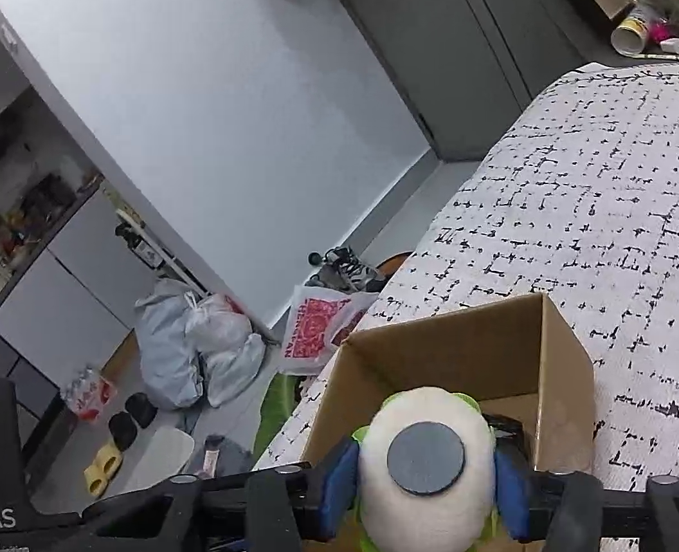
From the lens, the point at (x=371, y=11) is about 1.43 meters away.
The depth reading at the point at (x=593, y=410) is 0.25 meters.
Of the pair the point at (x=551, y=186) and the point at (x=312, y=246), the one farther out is the point at (x=312, y=246).
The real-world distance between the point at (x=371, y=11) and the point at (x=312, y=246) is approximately 0.82 meters.
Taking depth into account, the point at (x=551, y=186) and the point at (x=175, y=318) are 1.27 meters apart.
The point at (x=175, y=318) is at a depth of 1.47 meters.
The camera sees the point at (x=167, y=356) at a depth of 1.46 meters.
